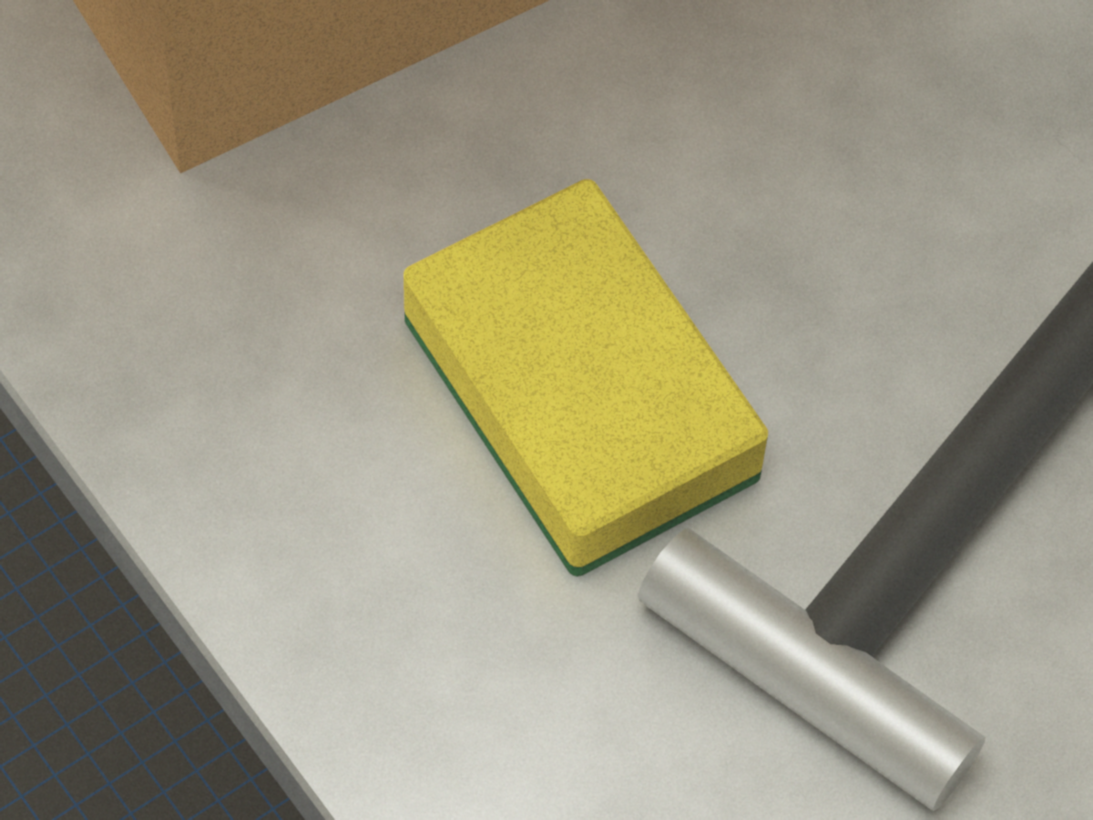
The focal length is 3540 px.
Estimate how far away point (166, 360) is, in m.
1.124
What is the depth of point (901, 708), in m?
1.046
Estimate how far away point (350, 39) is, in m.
1.144
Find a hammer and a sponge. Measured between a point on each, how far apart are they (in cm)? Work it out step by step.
Hammer: pixel (885, 575), depth ~ 106.7 cm
Sponge: pixel (584, 376), depth ~ 108.8 cm
Offset across the image ~ 10.9 cm
Depth offset = 108.8 - 106.7 = 2.1 cm
Total distance = sqrt(offset across the image**2 + depth offset**2) = sqrt(10.9**2 + 2.1**2) = 11.1 cm
